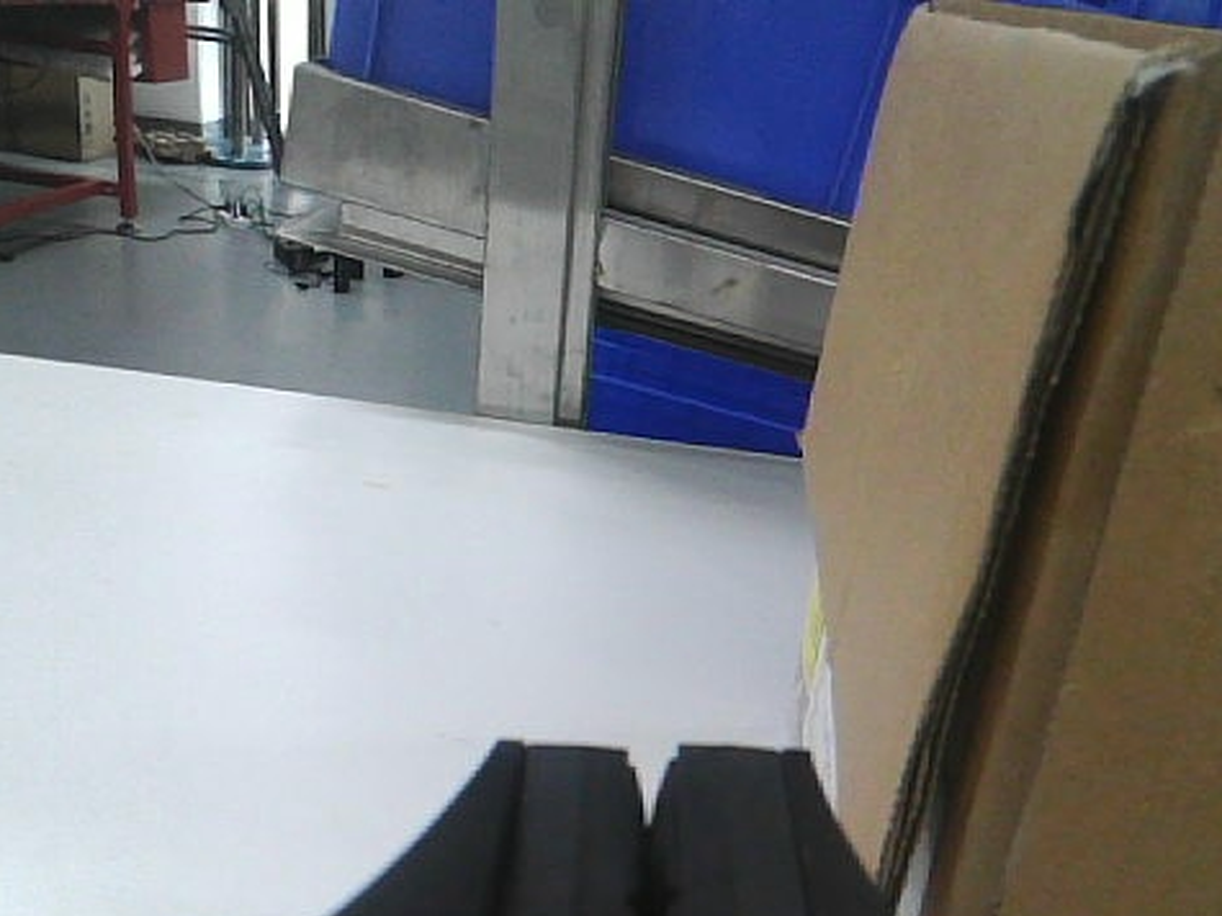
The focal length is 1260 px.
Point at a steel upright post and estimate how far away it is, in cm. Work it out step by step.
Position in the image: (546, 207)
Edges: (490, 206), (597, 213)
Apparent size = √((597 - 490)² + (213 - 206)²) = 107 px
Actual size ≈ 5.9 cm
Depth = focal length × actual size / apparent size = 1260 × 5.9 / 107 = 69.5 cm
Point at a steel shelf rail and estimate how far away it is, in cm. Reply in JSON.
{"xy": [701, 258], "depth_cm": 71.4}
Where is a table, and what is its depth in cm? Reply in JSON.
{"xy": [214, 644], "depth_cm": 48.1}
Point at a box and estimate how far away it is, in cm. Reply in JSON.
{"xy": [1166, 569], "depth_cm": 15.8}
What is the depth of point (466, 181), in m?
0.715
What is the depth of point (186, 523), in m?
0.570
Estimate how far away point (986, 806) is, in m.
0.178
